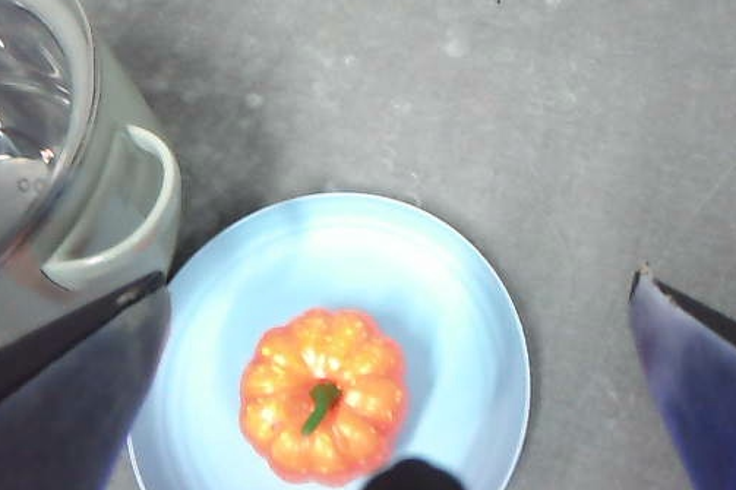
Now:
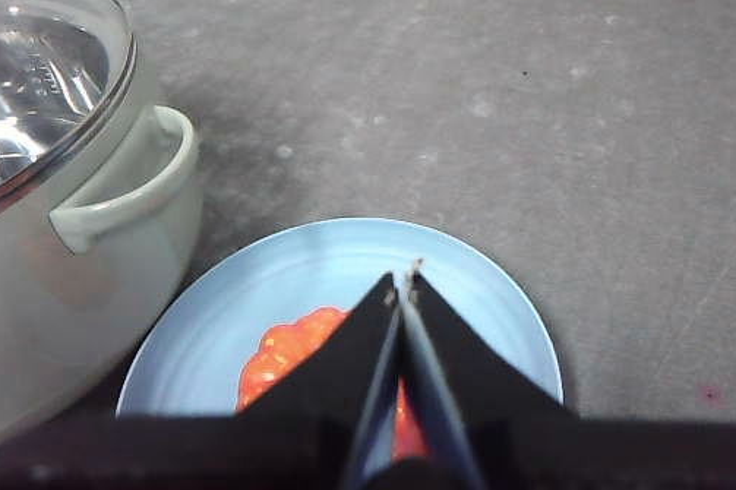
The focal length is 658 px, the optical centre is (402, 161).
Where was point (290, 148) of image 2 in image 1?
[259, 96]
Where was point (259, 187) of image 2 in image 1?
[232, 144]
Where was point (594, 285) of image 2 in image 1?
[560, 250]
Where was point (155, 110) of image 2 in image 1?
[129, 130]
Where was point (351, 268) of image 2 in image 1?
[332, 238]
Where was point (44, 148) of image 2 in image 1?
[4, 116]
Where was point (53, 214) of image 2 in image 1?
[47, 268]
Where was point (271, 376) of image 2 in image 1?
[270, 388]
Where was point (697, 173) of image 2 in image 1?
[662, 125]
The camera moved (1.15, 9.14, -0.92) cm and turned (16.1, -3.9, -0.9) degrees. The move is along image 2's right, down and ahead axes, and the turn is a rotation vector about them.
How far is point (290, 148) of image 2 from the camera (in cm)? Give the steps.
In image 1: (259, 96)
Lens distortion: small
With the camera's turn undone = (259, 96) rotated by (-16.1, 3.9, 0.9) degrees = (304, 280)
Disparity in y = 280 - 148 = 132 px
Pixels from centre = 280 - 161 = 119 px
Depth = (focal length × move down - pixels from centre × move ahead) / disparity = (658 × 9.14 - 119 × (-0.92)) / 132 = (6014.12 - (-109.48)) / 132 = 6123.6 / 132 = 46.4 cm
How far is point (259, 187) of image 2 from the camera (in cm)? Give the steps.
In image 1: (232, 144)
Lens distortion: small
With the camera's turn undone = (232, 144) rotated by (-16.1, 3.9, 0.9) degrees = (273, 329)
Disparity in y = 329 - 187 = 142 px
Pixels from centre = 329 - 161 = 168 px
Depth = (focal length × move down - pixels from centre × move ahead) / disparity = (658 × 9.14 - 168 × (-0.92)) / 142 = (6014.12 - (-154.56)) / 142 = 6168.68 / 142 = 43.4 cm
